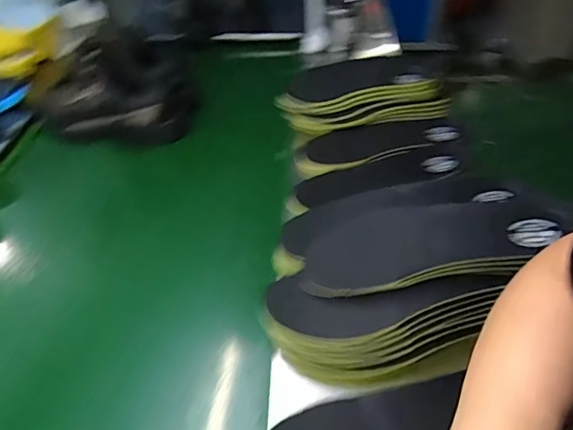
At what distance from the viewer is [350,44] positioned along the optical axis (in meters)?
1.148

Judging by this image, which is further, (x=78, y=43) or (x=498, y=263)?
(x=78, y=43)

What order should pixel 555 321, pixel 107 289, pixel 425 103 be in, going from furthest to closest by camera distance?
pixel 425 103, pixel 107 289, pixel 555 321

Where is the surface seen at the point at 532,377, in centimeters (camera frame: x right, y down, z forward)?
(14.5, 9.5, 27.6)

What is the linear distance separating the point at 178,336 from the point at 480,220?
48.4 centimetres

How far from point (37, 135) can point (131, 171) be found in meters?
0.197

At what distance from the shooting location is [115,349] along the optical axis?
0.702 meters

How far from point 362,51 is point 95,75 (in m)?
0.654

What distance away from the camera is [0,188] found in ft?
2.825

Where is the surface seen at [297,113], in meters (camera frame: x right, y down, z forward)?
(0.021, -0.191, 0.863)

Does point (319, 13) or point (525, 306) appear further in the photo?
point (319, 13)

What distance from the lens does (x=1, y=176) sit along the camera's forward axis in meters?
0.870

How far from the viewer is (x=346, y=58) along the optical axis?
3.885 ft

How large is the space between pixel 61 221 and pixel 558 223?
77.6 centimetres

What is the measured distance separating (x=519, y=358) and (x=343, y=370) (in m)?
0.264

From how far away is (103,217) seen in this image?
2.848ft

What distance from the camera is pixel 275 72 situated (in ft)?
4.035

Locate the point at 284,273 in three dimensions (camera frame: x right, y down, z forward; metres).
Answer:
(-0.003, 0.075, 0.597)

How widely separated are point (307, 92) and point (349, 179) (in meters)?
0.574

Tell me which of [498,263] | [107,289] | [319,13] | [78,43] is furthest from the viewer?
[78,43]

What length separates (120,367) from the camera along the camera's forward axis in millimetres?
684

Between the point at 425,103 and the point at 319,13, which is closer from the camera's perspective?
the point at 425,103

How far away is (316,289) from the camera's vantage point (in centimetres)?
54.4
